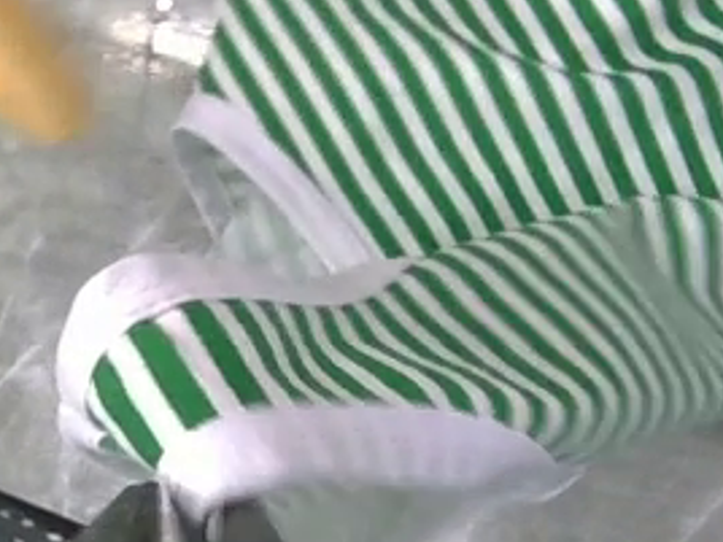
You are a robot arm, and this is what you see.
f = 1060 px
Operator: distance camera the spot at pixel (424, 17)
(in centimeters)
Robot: 31.9 centimeters
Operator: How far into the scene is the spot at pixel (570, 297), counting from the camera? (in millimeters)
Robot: 254 millimeters
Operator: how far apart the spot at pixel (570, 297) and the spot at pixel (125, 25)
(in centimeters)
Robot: 22.2 centimeters
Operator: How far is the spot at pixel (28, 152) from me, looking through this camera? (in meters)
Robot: 0.407 meters
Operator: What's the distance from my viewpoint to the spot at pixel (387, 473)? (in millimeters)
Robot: 175 millimeters
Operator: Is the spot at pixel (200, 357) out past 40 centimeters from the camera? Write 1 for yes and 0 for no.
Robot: 0
